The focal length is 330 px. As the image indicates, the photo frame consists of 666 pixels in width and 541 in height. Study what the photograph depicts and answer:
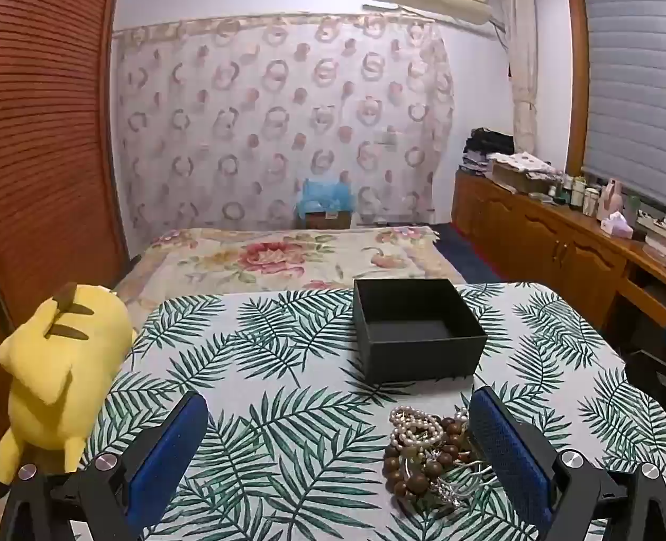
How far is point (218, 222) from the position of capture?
217.1 centimetres

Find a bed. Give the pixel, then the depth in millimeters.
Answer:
(288, 254), 1319 millimeters

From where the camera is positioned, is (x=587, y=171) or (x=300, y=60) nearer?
(x=587, y=171)

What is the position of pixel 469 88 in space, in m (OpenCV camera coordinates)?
(0.996, -1.383, 2.004)

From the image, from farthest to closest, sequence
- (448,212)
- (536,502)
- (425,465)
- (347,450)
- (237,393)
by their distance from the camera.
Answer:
(448,212), (237,393), (347,450), (425,465), (536,502)

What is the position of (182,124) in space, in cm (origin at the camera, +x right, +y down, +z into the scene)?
(-98.7, -98.5, 184.0)

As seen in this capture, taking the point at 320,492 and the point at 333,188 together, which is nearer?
the point at 320,492

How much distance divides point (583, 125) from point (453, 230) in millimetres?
1205

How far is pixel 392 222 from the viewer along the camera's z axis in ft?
7.659

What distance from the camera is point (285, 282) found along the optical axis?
1.116 meters

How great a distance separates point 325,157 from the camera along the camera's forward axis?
2.135 m

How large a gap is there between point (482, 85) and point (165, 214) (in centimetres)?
251.0

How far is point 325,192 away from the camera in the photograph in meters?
2.172

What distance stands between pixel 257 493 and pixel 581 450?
0.315 metres

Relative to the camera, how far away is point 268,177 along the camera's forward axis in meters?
2.114

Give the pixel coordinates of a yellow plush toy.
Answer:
(57, 369)

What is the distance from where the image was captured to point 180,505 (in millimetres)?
189

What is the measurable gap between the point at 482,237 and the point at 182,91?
7.294 feet

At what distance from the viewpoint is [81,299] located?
549 mm
